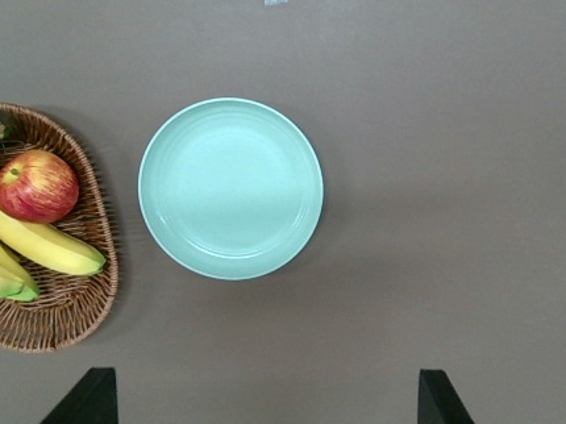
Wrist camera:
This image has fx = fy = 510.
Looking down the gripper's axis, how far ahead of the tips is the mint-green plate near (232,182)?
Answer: Roughly 40.5 centimetres.
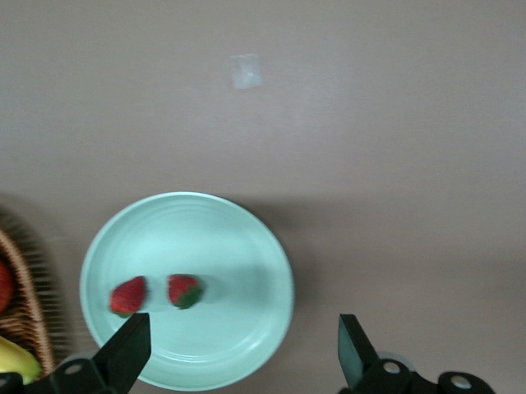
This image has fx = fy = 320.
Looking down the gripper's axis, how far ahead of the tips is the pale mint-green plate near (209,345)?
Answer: Roughly 15.3 centimetres.
